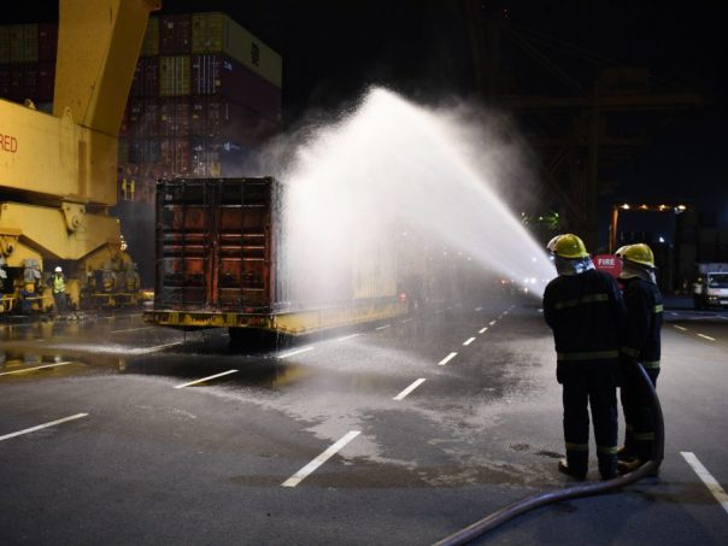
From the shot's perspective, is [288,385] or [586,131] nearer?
[288,385]

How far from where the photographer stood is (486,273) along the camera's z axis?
6353 centimetres

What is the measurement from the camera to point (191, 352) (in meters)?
13.7

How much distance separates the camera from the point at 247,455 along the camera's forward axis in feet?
19.8

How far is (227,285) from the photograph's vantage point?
13.6 metres

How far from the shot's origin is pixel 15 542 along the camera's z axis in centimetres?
406

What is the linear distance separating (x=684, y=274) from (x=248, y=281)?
62447 millimetres

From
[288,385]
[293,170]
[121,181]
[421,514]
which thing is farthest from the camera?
[121,181]

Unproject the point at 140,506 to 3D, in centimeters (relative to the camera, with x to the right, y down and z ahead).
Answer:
(-158, 165, 468)

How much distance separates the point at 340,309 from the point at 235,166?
3195cm

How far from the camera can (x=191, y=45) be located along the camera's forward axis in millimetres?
44882

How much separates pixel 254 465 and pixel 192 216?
9.05 metres

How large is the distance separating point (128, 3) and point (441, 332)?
51.1 ft

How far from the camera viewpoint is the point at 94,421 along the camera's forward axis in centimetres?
735

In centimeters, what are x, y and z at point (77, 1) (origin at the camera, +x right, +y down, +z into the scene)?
(-998, -946, 2311)

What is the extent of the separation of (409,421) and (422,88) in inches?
1136

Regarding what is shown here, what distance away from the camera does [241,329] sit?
48.7ft

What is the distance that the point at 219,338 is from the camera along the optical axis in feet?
55.6

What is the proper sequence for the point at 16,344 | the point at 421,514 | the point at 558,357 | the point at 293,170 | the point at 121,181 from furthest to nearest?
the point at 121,181
the point at 293,170
the point at 16,344
the point at 558,357
the point at 421,514

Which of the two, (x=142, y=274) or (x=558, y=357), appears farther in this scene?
(x=142, y=274)

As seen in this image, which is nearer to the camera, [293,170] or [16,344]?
[16,344]

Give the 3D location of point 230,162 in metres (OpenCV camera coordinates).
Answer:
(-9.13, -7.61, 45.35)

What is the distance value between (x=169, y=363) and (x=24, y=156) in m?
13.7
